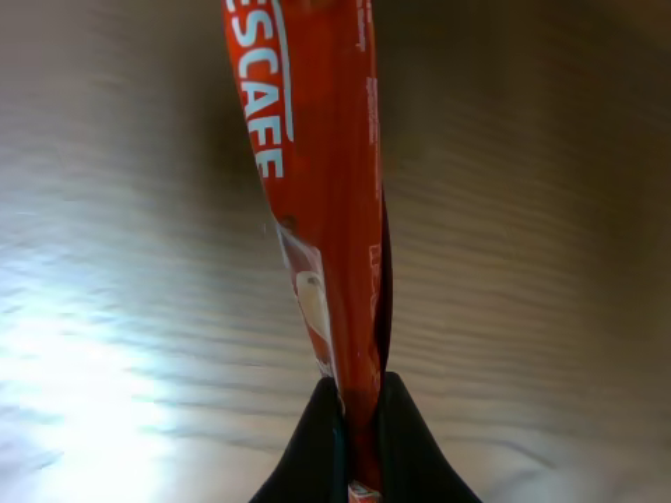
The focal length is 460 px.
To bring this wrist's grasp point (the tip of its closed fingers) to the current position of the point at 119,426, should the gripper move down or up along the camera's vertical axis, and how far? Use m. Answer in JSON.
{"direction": "down", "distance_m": 0.019}

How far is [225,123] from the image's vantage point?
0.127 m

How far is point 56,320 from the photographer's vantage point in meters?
0.127

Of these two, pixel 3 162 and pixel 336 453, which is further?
pixel 3 162

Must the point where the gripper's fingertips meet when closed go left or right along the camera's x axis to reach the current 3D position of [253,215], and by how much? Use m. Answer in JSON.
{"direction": "left", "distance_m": 0.027}

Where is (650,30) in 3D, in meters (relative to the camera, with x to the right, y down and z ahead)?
(0.116, -0.082, 0.161)

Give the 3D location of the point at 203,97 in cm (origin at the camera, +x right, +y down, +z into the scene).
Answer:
(-3.6, -4.2, 12.3)

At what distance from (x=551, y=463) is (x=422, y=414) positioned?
82 millimetres

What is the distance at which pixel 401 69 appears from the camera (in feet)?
0.450

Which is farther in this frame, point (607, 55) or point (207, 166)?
point (607, 55)

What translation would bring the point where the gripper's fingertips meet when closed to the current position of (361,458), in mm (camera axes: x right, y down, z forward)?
(1, 1, -18)

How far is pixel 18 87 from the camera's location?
110mm

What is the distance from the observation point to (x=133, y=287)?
131 mm

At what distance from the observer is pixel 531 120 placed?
0.511ft

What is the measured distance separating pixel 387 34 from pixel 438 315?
0.315 ft

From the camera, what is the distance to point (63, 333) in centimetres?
12.8

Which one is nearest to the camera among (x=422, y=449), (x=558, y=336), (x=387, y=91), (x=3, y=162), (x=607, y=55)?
(x=422, y=449)

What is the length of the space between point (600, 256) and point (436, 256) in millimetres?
78

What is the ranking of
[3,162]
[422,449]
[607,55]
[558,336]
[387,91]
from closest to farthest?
[422,449] < [3,162] < [387,91] < [607,55] < [558,336]

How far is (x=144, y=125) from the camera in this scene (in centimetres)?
12.1

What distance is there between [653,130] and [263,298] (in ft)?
0.539

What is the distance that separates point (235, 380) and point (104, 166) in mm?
75

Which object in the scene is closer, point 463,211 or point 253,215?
point 253,215

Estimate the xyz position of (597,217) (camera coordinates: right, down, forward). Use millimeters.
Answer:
(105, -14, 177)

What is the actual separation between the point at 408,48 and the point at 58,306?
0.410ft

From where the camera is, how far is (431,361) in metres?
0.170

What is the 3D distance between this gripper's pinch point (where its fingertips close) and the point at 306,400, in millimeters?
66
